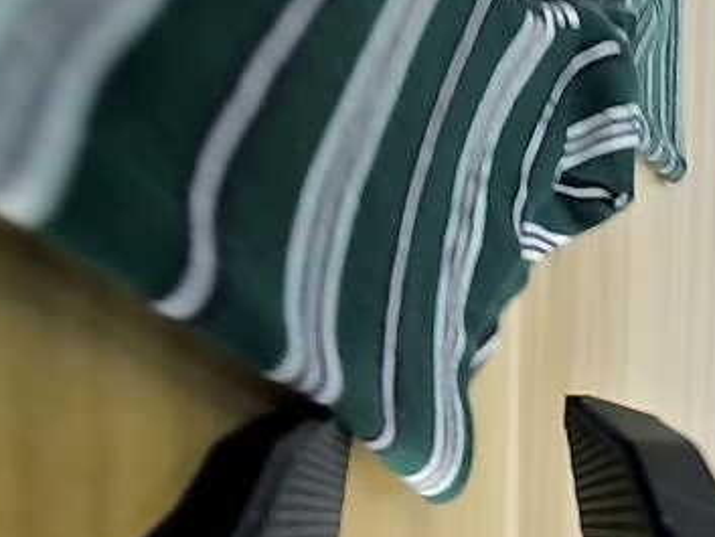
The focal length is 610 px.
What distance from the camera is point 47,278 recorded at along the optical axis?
0.076 metres

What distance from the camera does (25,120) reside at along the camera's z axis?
0.070m

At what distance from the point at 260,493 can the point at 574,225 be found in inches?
5.68

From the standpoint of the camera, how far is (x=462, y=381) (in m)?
0.124

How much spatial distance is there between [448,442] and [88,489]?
2.64 inches

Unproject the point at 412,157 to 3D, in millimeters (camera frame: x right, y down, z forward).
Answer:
(9, -18, 107)

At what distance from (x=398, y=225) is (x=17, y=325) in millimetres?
56

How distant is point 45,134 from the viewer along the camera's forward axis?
0.233ft

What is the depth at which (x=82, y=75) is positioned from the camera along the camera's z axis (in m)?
0.074

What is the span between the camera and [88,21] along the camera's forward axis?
0.245 feet

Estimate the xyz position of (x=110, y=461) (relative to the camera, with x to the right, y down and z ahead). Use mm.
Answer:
(-32, 25, 79)

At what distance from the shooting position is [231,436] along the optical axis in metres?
0.075

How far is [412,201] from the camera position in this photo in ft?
0.349

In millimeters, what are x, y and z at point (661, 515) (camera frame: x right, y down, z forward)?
(31, 25, 59)

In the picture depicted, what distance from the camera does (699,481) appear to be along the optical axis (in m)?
0.064

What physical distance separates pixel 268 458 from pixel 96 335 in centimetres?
2.7

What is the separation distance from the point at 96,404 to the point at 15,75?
1.48 inches
